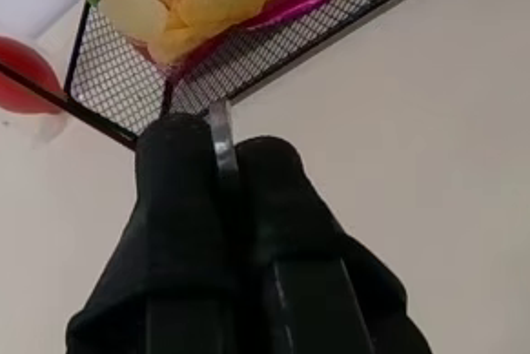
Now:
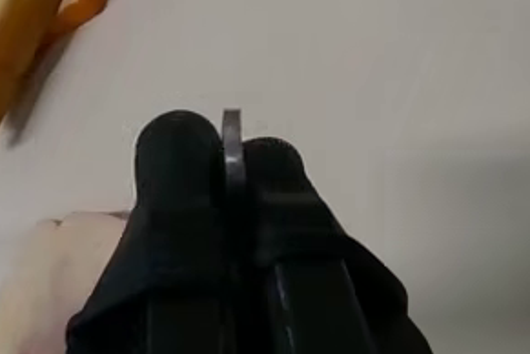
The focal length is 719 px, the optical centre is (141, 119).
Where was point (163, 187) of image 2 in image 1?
on the gripper
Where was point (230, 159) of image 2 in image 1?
on the gripper
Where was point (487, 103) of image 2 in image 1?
out of view
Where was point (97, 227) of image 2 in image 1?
out of view
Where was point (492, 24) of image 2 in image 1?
out of view
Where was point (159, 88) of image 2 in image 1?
out of view
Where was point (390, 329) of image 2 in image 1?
on the gripper
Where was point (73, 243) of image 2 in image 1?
out of view
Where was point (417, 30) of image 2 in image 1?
out of view
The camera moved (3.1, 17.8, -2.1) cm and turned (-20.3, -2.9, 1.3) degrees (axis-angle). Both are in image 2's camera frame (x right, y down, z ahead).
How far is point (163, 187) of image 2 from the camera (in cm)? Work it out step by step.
In image 1: it moves with the camera, so can't triangulate
Estimated depth ≈ 8.3 cm
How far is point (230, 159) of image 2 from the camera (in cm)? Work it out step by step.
In image 1: it moves with the camera, so can't triangulate
Estimated depth ≈ 9.0 cm
